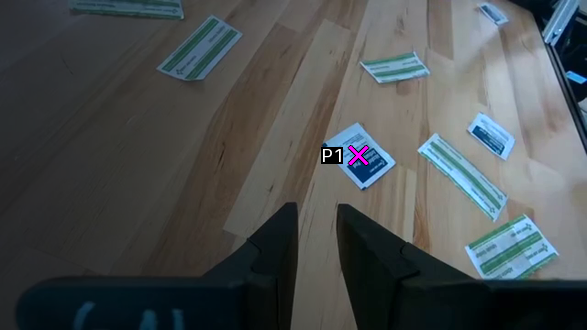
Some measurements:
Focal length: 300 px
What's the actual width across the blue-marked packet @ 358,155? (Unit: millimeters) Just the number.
51
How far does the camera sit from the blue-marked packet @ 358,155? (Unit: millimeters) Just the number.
251
